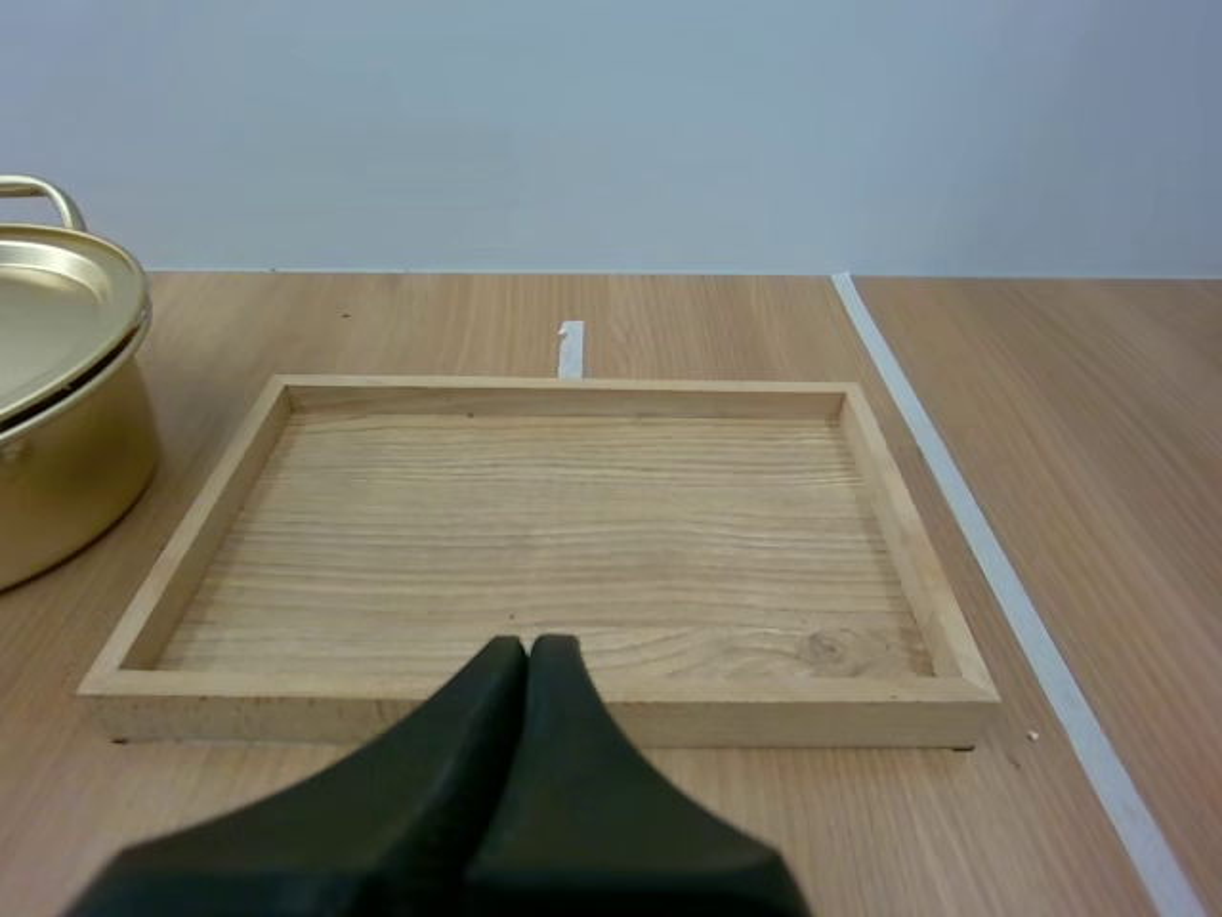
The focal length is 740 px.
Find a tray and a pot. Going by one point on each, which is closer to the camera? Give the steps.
Tray: pixel (722, 533), depth ~ 27.8 cm
Pot: pixel (79, 430), depth ~ 24.9 cm
Depths: 24.9 < 27.8
Answer: pot
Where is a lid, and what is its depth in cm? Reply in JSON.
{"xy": [73, 291], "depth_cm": 29.0}
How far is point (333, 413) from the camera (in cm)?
33.0
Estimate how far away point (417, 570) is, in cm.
26.3
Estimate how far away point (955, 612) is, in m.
0.231
